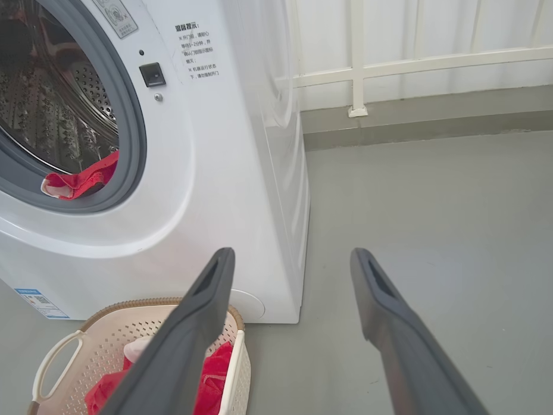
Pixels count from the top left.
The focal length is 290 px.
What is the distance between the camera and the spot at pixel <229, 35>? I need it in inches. 9.7
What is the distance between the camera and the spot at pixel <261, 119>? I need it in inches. 12.8
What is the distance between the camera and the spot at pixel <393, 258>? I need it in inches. 23.2
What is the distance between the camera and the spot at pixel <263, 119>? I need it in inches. 13.1
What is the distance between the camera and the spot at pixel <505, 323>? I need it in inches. 17.4
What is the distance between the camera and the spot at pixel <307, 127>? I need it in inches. 37.9
